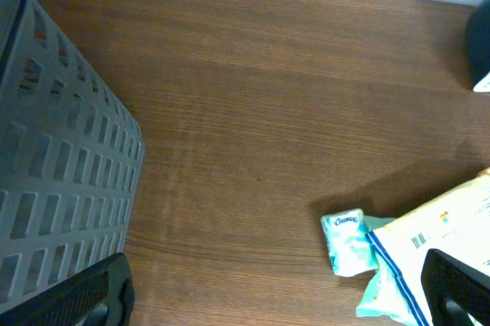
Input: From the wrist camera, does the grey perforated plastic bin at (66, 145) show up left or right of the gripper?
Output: left
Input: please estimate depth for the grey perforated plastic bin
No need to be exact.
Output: 21 cm
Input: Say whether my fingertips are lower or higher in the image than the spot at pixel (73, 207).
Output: lower
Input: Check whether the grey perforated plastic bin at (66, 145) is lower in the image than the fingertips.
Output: no
